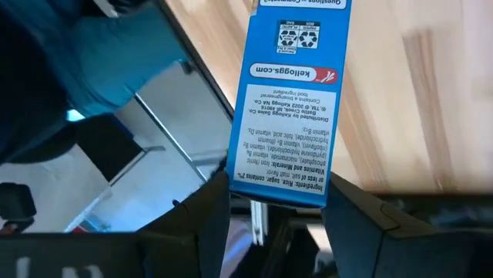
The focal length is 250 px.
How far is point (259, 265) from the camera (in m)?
0.389
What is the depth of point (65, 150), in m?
0.914
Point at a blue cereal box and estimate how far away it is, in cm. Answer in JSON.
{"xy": [285, 123], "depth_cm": 9.9}
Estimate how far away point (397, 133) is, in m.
0.298
